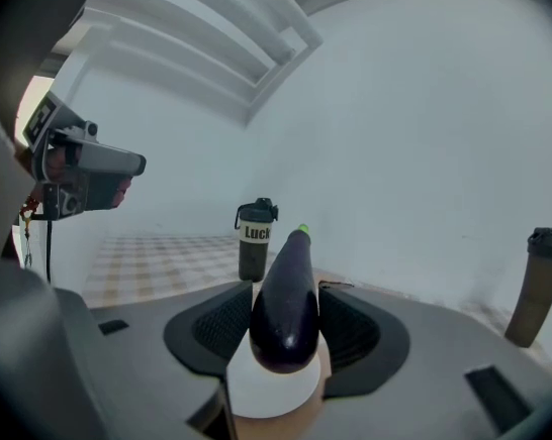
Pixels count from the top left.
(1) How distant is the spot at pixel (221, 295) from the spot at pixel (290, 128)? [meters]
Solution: Roughly 0.726m.
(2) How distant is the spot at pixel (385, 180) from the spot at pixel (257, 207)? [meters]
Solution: Roughly 0.385m.
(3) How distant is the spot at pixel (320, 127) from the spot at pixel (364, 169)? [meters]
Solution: Roughly 0.254m.
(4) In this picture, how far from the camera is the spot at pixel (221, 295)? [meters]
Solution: Roughly 0.086m.
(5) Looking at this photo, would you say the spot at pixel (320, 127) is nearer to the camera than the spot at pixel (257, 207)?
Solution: No.
